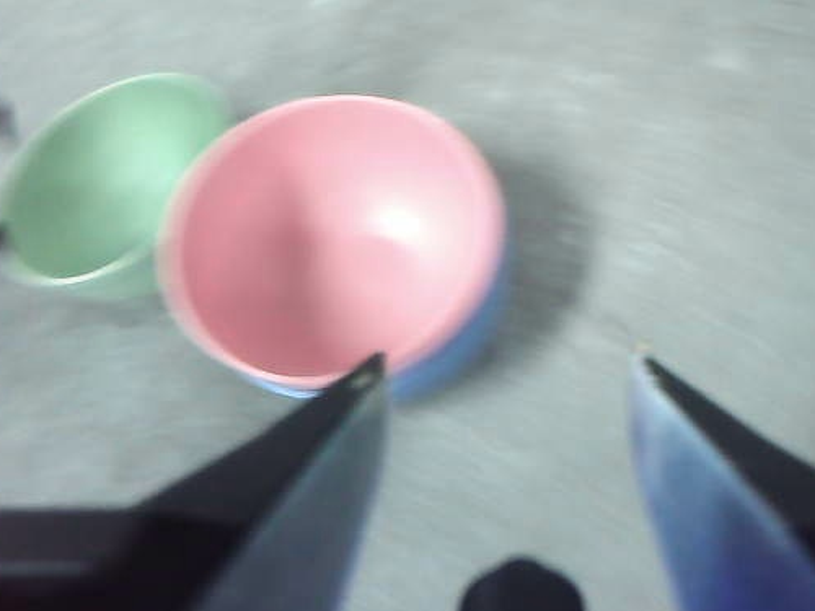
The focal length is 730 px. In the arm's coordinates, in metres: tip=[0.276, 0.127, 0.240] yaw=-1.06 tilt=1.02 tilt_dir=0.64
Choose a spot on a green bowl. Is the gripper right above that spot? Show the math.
Green bowl: at (90, 186)
Where the gripper would land: (612, 602)
Error right in the picture ~ -0.314 m
Error up in the picture ~ 0.244 m
Picture right, in the arm's axes = (cos(yaw), sin(yaw)) = (cos(-1.06), sin(-1.06)) = (0.489, -0.872)
Picture up, in the arm's axes = (-sin(yaw), cos(yaw)) = (0.872, 0.489)
Move = error right * picture right + error up * picture up = -0.314 * (0.489, -0.872) + 0.244 * (0.872, 0.489) = (0.059, 0.393) m
New position = tip + move = (0.276, 0.127) + (0.059, 0.393) = (0.335, 0.520) m
Distance to move = sqrt(0.059**2 + 0.393**2) = 0.397 m
Lined up (within 0.02 m)? 0.397 >= 0.02, so no
